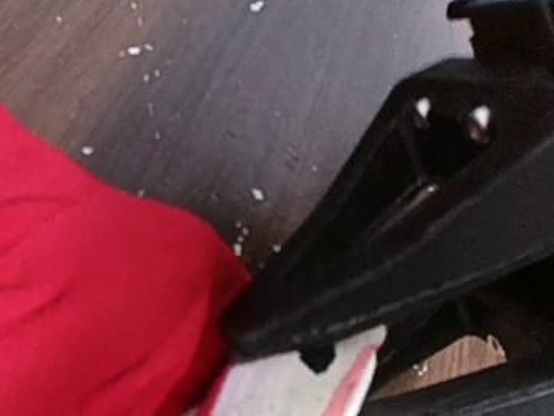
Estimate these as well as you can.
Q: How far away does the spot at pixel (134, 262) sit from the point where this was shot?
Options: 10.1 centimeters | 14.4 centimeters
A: 10.1 centimeters
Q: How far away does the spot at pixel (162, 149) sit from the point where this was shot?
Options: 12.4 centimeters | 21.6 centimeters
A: 12.4 centimeters
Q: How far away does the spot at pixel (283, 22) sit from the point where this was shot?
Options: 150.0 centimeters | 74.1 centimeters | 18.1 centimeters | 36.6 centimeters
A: 18.1 centimeters
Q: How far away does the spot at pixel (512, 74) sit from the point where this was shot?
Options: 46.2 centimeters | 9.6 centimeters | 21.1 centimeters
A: 9.6 centimeters
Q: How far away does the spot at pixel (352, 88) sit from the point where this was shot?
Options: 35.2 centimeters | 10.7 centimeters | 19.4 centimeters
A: 19.4 centimeters
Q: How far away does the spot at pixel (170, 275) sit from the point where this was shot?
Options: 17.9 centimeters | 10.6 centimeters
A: 10.6 centimeters
